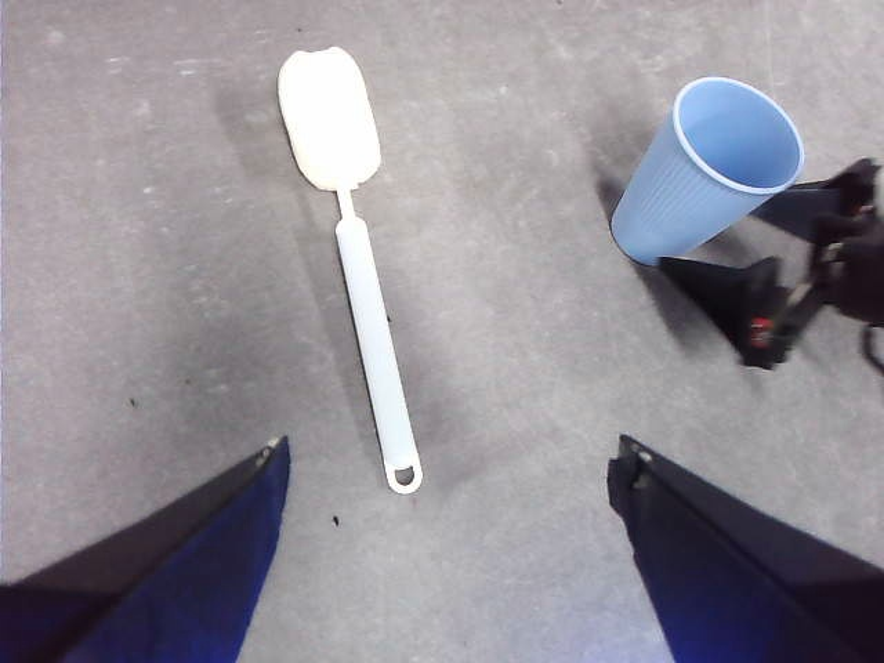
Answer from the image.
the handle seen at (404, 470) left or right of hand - left
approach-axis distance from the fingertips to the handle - 0.196m
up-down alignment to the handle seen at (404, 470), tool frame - down: 0.124m
